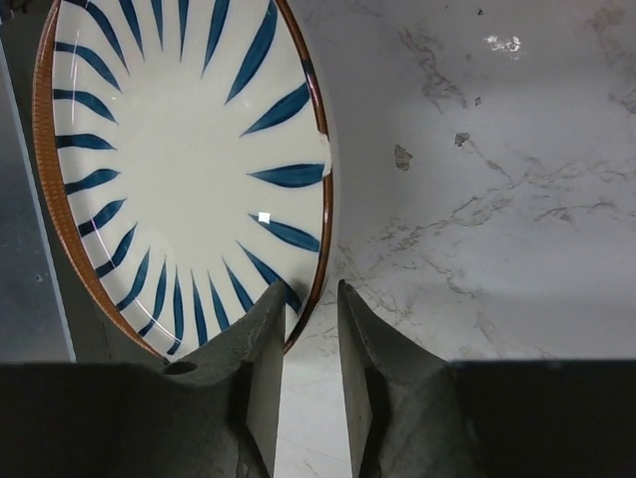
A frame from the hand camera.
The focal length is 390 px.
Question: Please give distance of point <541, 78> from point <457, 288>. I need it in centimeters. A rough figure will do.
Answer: The distance is about 9 centimeters.

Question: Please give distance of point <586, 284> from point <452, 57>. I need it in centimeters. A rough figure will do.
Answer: The distance is about 10 centimeters.

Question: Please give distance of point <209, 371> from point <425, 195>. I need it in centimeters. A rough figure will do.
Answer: The distance is about 12 centimeters.

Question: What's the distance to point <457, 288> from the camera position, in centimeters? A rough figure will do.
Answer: Roughly 17 centimeters from the viewpoint.

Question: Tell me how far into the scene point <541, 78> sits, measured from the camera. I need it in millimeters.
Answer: Roughly 136 millimeters.

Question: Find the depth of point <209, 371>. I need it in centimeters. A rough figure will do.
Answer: It's about 7 centimeters away.

